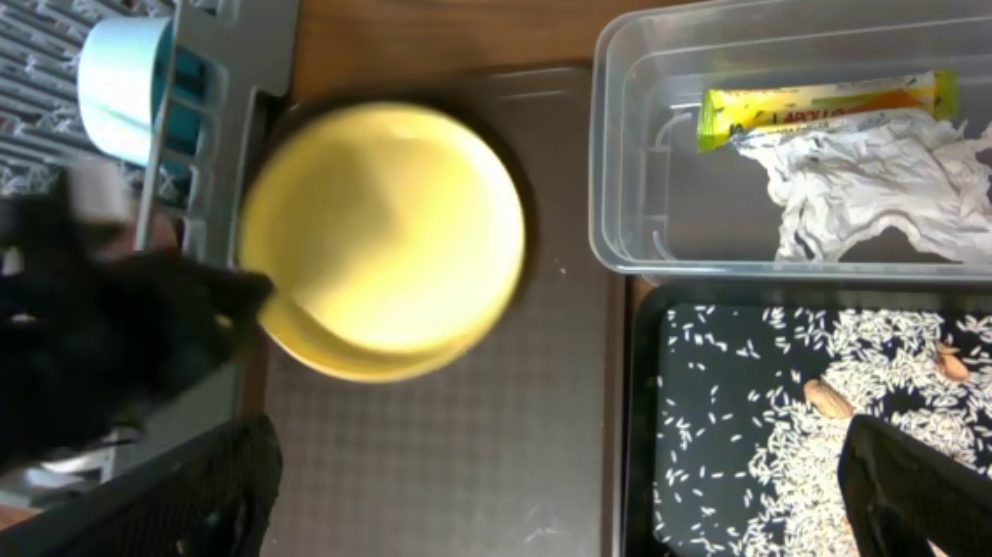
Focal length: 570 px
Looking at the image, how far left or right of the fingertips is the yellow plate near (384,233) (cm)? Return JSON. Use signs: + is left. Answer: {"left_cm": 12.7}
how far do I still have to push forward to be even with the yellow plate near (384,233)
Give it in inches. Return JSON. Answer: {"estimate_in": 12.6}
